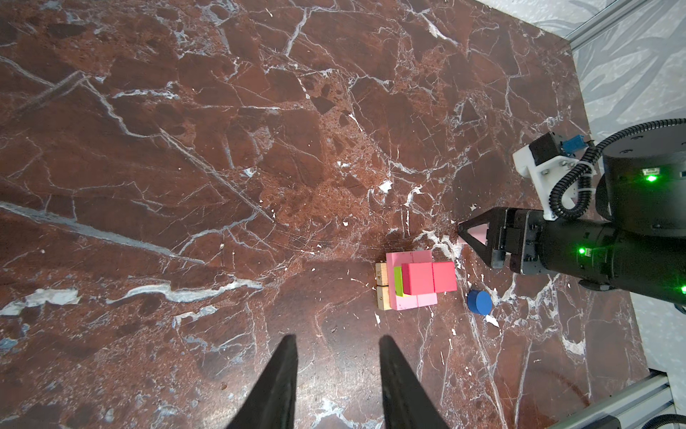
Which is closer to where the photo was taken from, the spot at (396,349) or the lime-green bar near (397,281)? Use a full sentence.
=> Of the spot at (396,349) and the lime-green bar near (397,281), the lower depth value goes to the spot at (396,349).
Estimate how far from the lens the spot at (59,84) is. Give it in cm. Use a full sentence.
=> The estimated depth of the spot at (59,84) from the camera is 22.1 centimeters.
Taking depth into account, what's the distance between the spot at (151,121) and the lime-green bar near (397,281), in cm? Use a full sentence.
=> The Euclidean distance from the spot at (151,121) to the lime-green bar near (397,281) measures 30.0 centimeters.
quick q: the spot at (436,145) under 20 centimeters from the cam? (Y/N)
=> N
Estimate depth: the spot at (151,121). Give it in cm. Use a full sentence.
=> The spot at (151,121) has a depth from the camera of 24.2 centimeters.
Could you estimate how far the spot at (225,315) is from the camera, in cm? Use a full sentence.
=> The spot at (225,315) has a depth from the camera of 23.6 centimeters.
